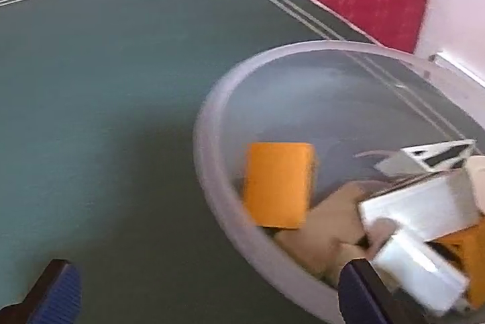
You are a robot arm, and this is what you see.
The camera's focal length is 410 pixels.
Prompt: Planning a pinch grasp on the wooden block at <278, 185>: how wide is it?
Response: Roughly 3.1 centimetres

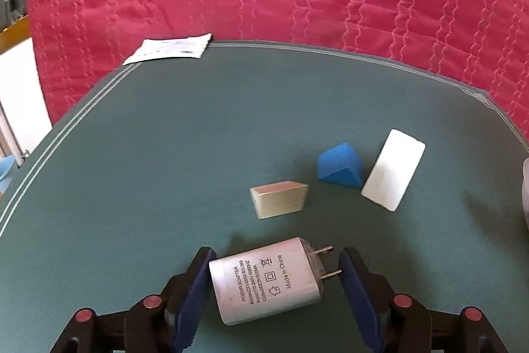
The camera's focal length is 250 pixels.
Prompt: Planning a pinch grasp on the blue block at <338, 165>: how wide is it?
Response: Roughly 3.5 centimetres

